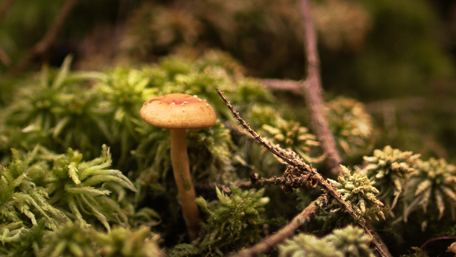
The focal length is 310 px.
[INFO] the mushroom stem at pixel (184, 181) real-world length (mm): 50
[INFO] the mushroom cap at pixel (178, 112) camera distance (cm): 11.4
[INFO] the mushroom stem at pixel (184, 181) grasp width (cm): 0.7
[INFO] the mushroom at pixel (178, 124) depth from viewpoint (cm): 11.2
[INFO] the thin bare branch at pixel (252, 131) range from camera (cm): 11.7
